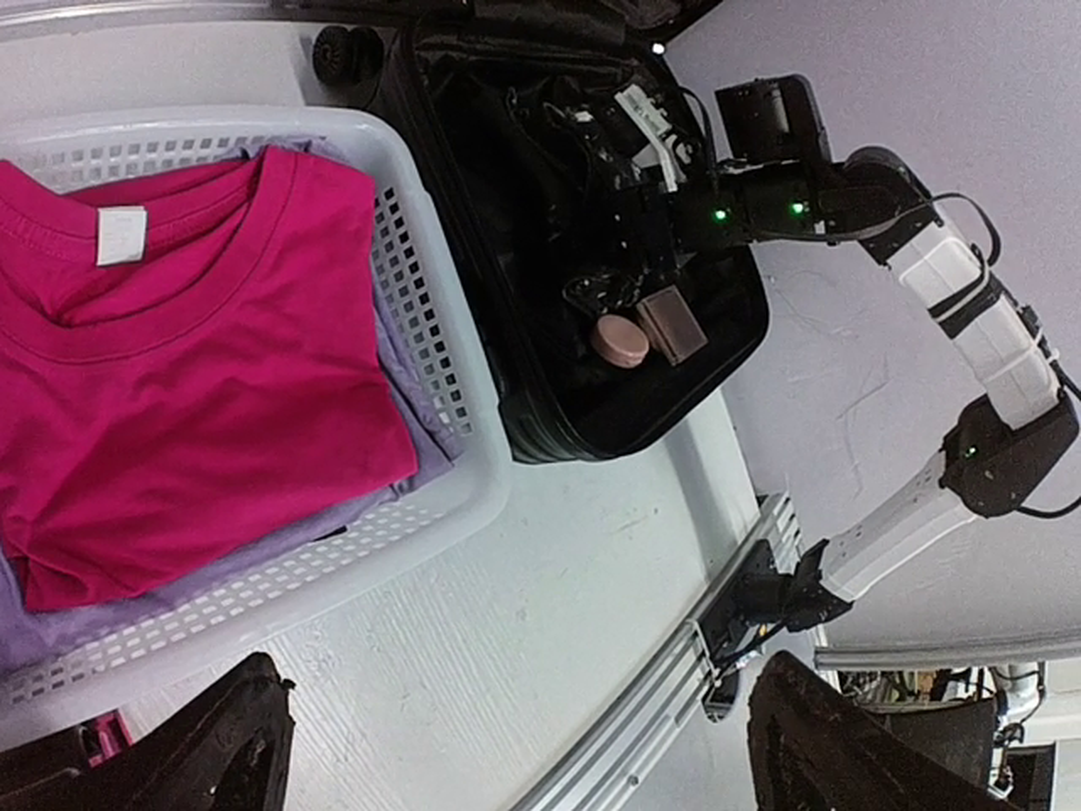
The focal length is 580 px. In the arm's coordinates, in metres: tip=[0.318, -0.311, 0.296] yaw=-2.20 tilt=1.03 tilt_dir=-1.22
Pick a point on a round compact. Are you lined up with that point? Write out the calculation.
Round compact: pixel (617, 338)
Spot straight below the gripper: (241, 621)
Offset right in the picture ≈ 0.293 m
Offset up in the picture ≈ 0.236 m
Picture right, in the arm's axes = (cos(yaw), sin(yaw)) = (cos(-2.20), sin(-2.20)) = (-0.589, -0.808)
Picture up, in the arm's axes = (-sin(yaw), cos(yaw)) = (0.808, -0.589)
Move = offset right · picture right + offset up · picture up = 0.293 · (-0.589, -0.808) + 0.236 · (0.808, -0.589) = (0.018, -0.376) m
Target = tip + move = (0.318, -0.311) + (0.018, -0.376) = (0.336, -0.687) m
Length of the move = √(0.018² + (-0.376)²) = 0.376 m
Lined up (within 0.02 m)? 0.376 ≥ 0.02, so no
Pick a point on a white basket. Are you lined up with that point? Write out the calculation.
White basket: pixel (88, 151)
Spot straight below the gripper: (241, 621)
Offset right in the picture ≈ -0.124 m
Offset up in the picture ≈ 0.206 m
Picture right, in the arm's axes = (cos(yaw), sin(yaw)) = (cos(-2.20), sin(-2.20)) = (-0.589, -0.808)
Picture up, in the arm's axes = (-sin(yaw), cos(yaw)) = (0.808, -0.589)
Move = offset right · picture right + offset up · picture up = -0.124 · (-0.589, -0.808) + 0.206 · (0.808, -0.589) = (0.239, -0.021) m
Target = tip + move = (0.318, -0.311) + (0.239, -0.021) = (0.557, -0.332) m
Length of the move = √(0.239² + (-0.021)²) = 0.240 m
Lined up (within 0.02 m)? 0.240 ≥ 0.02, so no
